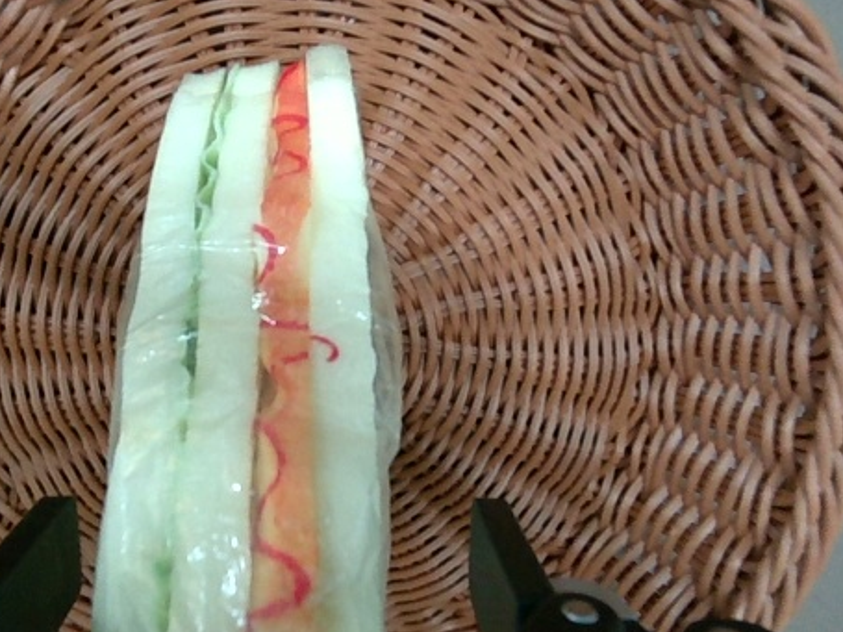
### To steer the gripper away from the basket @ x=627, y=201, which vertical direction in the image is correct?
down

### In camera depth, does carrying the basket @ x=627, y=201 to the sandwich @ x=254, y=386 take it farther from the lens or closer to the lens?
closer

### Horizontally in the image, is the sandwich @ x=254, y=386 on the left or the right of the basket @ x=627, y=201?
left

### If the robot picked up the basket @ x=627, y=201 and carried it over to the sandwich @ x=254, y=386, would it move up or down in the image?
down

